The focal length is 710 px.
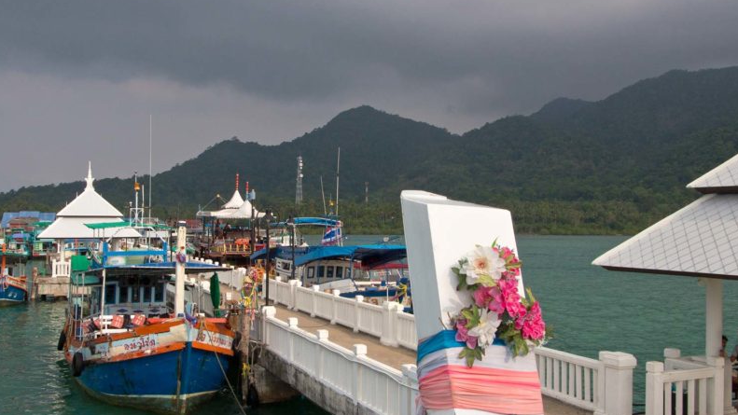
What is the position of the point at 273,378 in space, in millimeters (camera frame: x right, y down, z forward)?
(-2517, 4514, 18581)

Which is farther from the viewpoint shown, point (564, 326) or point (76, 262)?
point (564, 326)

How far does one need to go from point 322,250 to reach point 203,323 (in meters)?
12.8

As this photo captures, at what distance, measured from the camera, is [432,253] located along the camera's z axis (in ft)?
18.3

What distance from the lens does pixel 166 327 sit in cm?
1703

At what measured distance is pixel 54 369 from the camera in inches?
970

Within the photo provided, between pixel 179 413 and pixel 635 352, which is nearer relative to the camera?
pixel 179 413

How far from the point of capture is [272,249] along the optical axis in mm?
41253

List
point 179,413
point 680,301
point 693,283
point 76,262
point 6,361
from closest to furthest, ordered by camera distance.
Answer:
point 179,413 → point 76,262 → point 6,361 → point 680,301 → point 693,283

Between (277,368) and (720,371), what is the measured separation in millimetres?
10757

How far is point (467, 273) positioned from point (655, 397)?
478 cm

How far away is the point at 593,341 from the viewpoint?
105 feet

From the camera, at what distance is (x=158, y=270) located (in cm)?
2093

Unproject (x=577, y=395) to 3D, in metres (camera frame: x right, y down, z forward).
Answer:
(3.03, 2.73, 10.28)

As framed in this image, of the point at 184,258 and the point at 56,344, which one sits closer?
the point at 184,258

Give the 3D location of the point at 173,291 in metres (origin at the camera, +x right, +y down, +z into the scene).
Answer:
(-7.69, 3.30, 27.53)

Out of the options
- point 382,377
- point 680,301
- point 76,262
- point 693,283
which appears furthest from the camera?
point 693,283

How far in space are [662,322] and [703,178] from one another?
31.2 metres

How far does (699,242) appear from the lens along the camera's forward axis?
10009 millimetres

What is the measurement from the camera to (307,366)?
50.2ft

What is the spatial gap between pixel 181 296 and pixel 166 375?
2.01 meters

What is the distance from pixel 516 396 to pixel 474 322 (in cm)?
73

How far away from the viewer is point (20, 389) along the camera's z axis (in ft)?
71.2
